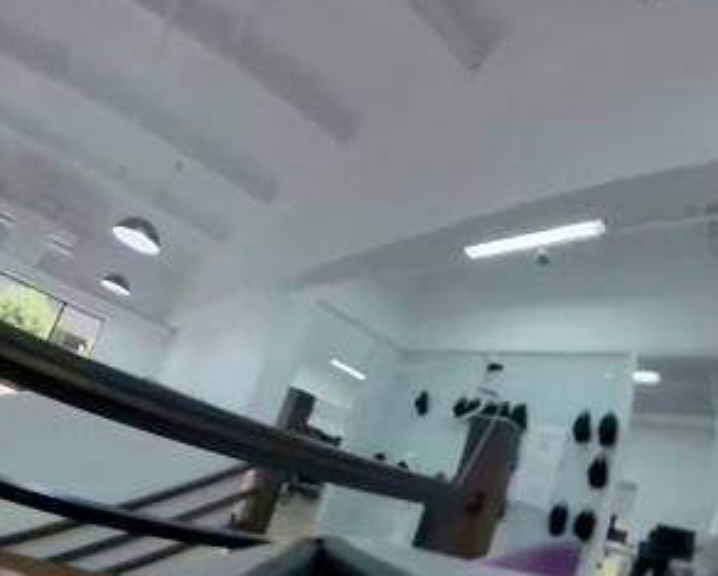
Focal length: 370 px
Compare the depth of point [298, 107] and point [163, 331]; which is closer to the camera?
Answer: Point [298, 107].
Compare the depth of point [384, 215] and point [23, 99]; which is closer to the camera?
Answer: Point [384, 215].
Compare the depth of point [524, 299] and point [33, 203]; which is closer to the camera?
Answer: Point [524, 299].
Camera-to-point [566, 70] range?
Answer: 1.98 metres.
